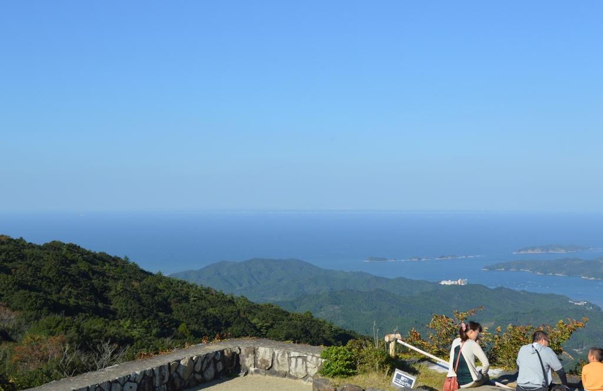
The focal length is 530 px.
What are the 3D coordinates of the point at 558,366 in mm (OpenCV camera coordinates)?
(3289, 2193, 6824)

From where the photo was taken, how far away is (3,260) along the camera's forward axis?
24.5 meters

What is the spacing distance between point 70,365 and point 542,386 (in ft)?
25.5

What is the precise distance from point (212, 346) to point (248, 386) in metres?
1.52

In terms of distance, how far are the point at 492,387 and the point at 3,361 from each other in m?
8.90

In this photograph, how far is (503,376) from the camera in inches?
371

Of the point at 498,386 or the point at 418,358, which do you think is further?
the point at 418,358

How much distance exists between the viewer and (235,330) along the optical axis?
2338cm

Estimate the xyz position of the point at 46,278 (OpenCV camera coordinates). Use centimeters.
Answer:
(-1117, 363, 2334)

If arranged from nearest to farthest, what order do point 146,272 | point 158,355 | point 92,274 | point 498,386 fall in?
1. point 498,386
2. point 158,355
3. point 92,274
4. point 146,272

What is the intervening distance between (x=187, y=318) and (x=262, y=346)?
13802 millimetres

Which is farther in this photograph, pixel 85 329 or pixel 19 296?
pixel 19 296

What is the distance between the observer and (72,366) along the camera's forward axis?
9.62 m

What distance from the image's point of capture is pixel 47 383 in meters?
8.73

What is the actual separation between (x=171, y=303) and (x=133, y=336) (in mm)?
10769

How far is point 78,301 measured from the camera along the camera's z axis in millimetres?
21328

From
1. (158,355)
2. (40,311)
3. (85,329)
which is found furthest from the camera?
(40,311)

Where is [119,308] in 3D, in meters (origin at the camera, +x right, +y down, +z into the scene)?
(-7.71, 4.78, 22.55)

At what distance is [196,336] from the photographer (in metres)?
21.5

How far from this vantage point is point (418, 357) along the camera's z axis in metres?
11.2

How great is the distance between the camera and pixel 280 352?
1093 cm

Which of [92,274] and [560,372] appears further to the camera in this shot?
[92,274]

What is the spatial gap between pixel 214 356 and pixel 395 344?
3.62m
